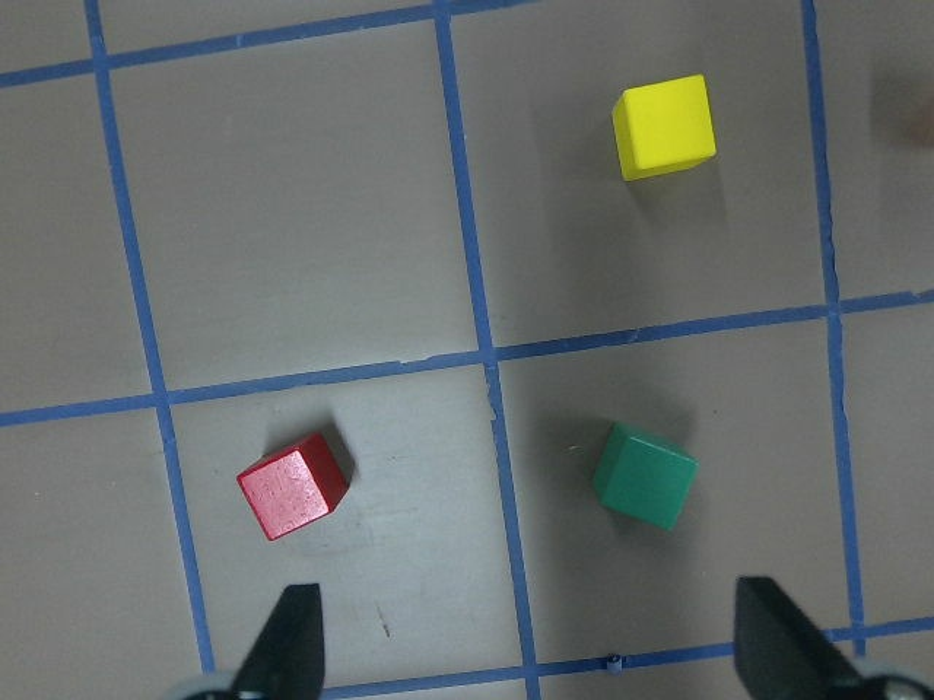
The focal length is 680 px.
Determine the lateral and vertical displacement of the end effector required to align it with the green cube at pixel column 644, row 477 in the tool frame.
right 97 mm, down 54 mm
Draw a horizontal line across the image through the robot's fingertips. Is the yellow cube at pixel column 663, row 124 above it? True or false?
true
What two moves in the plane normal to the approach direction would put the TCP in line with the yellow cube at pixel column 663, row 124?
right 104 mm, up 168 mm
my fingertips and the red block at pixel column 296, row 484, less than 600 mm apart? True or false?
true
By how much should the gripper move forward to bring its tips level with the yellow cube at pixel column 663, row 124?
278 mm
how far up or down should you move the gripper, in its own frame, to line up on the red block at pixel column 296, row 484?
down 61 mm
